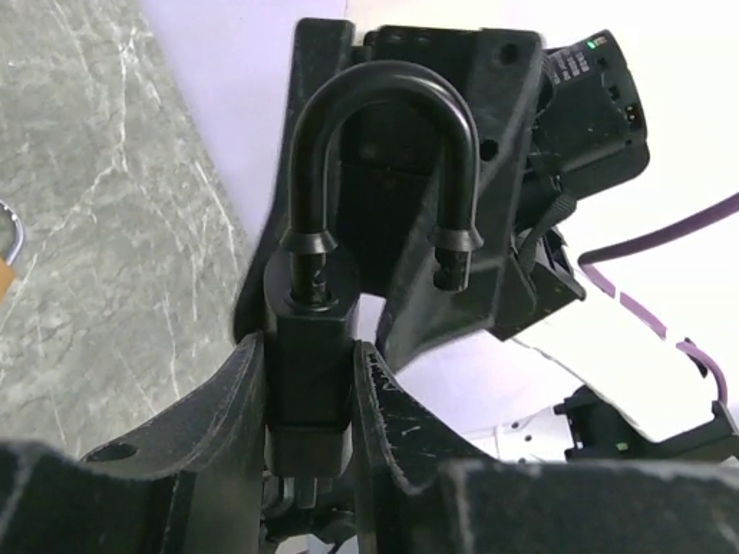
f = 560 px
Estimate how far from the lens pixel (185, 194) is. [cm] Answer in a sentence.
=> Seen from the camera, pixel (185, 194) lies at a depth of 68.1 cm.
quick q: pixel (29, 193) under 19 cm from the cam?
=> no
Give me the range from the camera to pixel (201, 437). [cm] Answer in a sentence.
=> The distance from the camera to pixel (201, 437) is 8.1 cm.
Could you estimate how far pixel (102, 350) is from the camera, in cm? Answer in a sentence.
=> Pixel (102, 350) lies at roughly 48.4 cm from the camera.
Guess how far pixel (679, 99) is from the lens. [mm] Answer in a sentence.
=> Seen from the camera, pixel (679, 99) lies at a depth of 666 mm.
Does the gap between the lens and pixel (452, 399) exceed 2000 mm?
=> no
